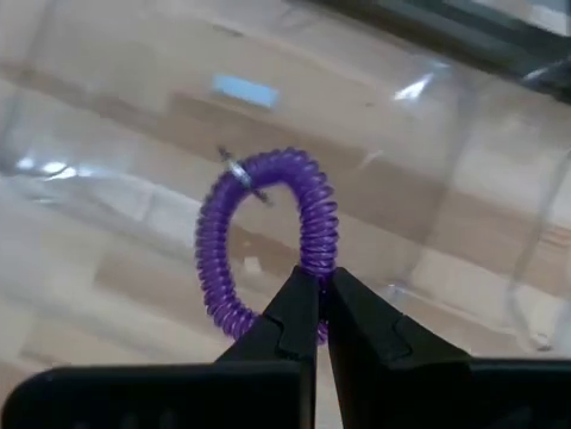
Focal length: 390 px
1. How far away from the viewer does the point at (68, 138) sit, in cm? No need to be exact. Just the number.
20
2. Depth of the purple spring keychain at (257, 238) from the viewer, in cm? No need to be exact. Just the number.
20
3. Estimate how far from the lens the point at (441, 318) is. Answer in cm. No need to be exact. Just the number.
20
